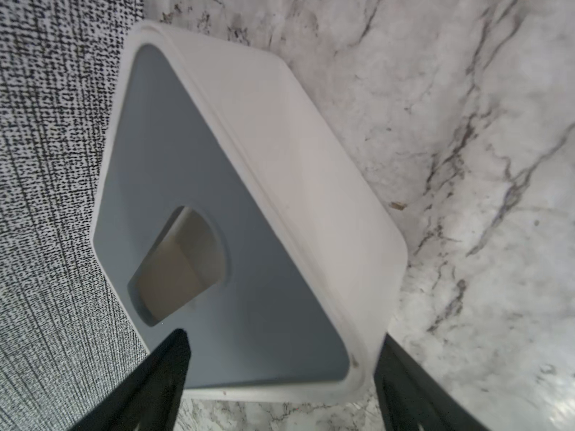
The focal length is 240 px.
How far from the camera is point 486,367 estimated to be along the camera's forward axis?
0.339 feet

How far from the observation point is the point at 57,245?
0.231 meters

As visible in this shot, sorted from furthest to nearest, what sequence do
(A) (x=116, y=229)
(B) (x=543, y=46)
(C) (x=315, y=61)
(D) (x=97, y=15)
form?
1. (D) (x=97, y=15)
2. (A) (x=116, y=229)
3. (C) (x=315, y=61)
4. (B) (x=543, y=46)

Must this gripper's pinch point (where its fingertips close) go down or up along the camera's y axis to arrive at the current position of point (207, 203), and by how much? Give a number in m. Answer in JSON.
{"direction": "up", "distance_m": 0.052}

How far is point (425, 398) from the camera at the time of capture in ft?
0.212

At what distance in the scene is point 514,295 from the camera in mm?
91

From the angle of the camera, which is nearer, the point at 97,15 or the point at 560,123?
the point at 560,123

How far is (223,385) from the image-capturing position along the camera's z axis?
112 millimetres

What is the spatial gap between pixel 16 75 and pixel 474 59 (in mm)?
254

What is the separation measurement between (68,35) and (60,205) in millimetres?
135

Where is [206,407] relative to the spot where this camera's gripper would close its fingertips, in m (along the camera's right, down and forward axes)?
(-0.103, 0.182, 0.217)

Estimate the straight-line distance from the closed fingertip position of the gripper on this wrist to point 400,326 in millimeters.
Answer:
61

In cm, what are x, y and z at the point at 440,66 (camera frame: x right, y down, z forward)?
(5.2, -4.8, 8.3)

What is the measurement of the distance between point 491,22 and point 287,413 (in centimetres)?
25.0

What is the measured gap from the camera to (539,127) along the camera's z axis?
7.4 cm

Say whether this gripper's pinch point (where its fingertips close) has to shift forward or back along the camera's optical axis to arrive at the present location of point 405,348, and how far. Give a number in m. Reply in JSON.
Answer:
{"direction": "forward", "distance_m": 0.025}

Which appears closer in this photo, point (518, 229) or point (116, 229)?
point (518, 229)

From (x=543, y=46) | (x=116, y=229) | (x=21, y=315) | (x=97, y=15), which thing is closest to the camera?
(x=543, y=46)

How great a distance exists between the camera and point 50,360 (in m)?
0.298

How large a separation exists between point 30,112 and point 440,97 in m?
0.254

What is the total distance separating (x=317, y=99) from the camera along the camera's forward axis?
0.361ft

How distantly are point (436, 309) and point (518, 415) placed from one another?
4.8cm

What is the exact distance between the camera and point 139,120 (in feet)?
0.285

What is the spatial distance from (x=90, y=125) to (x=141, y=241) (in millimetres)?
149

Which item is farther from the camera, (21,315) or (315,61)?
(21,315)

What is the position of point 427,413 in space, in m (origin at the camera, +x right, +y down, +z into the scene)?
(0.036, 0.047, 0.064)

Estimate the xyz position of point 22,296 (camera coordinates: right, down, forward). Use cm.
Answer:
(-26.3, 7.5, 23.4)
